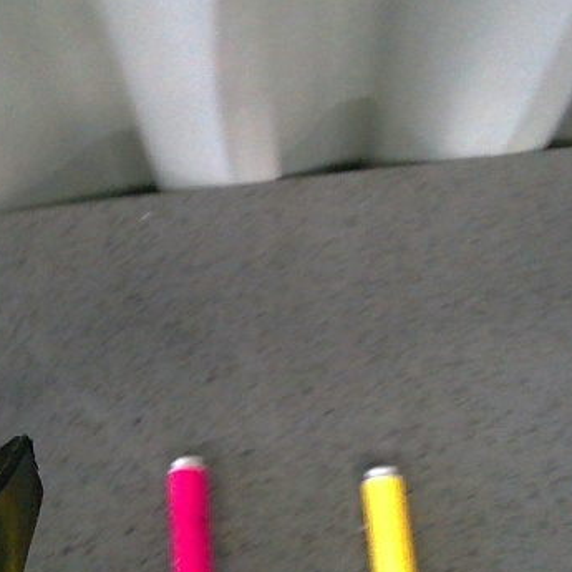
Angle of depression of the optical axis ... 62 degrees
